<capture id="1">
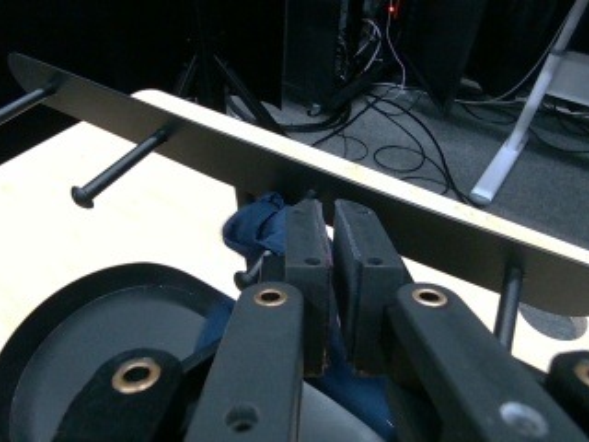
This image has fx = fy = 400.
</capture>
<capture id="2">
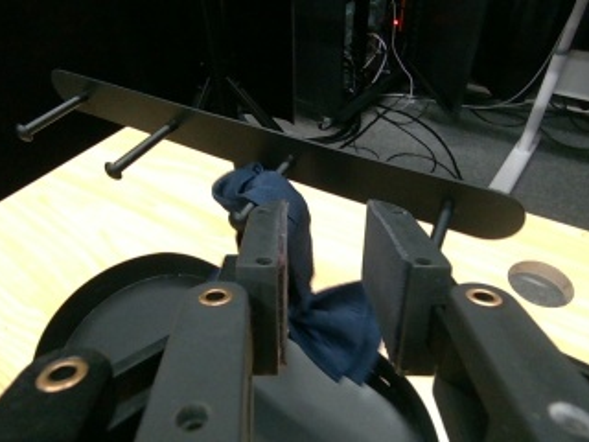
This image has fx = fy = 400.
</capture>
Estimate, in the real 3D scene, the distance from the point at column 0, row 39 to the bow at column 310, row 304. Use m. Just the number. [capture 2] 0.939
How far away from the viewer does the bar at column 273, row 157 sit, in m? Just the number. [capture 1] 0.133
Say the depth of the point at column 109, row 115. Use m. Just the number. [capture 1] 0.165
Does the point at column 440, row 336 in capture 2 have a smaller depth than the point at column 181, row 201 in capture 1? Yes.
